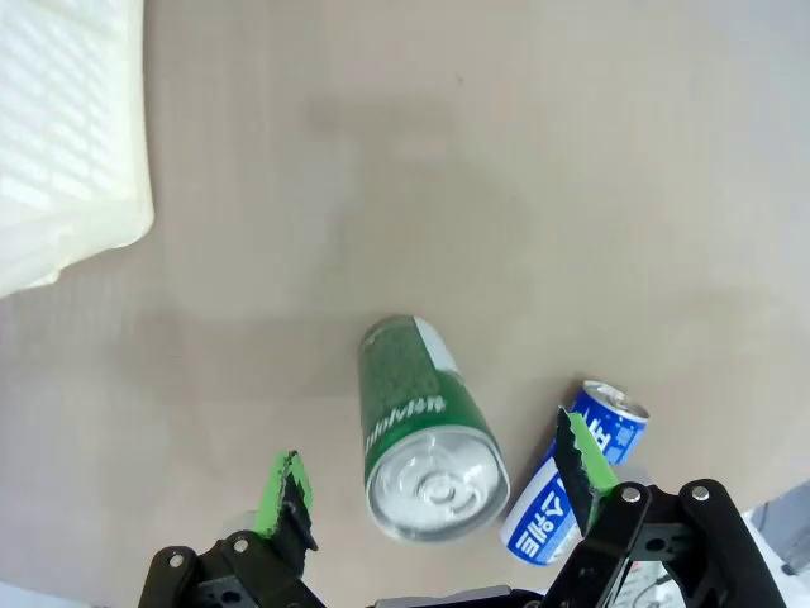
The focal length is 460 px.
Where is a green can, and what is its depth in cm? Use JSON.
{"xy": [424, 437], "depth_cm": 14.6}
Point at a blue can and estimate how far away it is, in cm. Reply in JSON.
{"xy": [541, 514], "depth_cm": 28.3}
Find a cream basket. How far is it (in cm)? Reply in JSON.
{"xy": [67, 141], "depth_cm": 14.0}
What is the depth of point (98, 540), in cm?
29.3
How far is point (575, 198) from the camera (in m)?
0.261
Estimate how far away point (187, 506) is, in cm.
29.1
